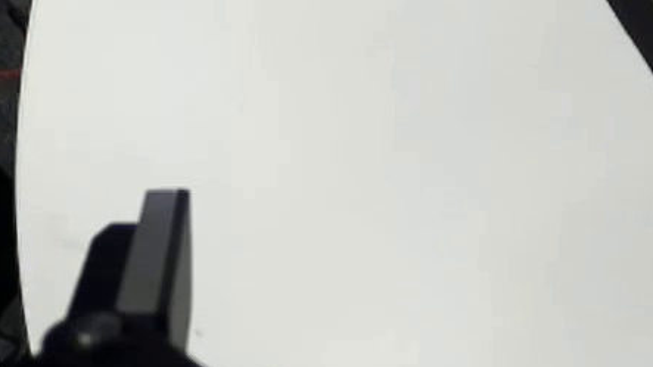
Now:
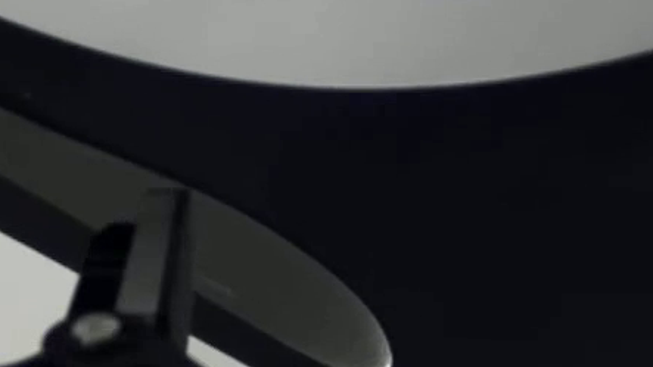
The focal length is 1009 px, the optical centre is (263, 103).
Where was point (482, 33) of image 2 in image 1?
out of view
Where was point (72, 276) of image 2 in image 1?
out of view
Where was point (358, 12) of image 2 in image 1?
out of view
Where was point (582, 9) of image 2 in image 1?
out of view
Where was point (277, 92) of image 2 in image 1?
out of view
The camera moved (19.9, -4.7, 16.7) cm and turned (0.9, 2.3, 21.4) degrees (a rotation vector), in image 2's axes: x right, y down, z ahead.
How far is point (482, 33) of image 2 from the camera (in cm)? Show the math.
In image 1: out of view, so can't triangulate
Estimated depth ≈ 13.8 cm
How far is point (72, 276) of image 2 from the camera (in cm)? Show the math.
In image 1: out of view, so can't triangulate
Estimated depth ≈ 19.7 cm
